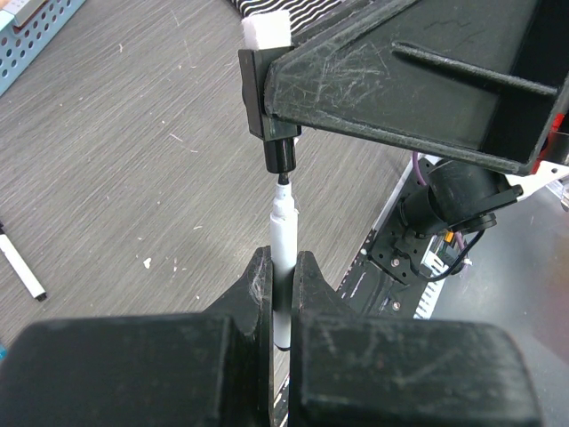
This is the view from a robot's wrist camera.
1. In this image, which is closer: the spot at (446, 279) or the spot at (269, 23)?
The spot at (269, 23).
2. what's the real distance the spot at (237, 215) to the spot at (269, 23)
336 millimetres.
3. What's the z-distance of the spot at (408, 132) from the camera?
99 millimetres.
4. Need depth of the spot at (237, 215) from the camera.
411 millimetres.
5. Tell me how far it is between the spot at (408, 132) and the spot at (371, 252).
368 millimetres.
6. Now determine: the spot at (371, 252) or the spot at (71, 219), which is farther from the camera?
The spot at (371, 252).
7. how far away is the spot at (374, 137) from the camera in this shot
94 millimetres.
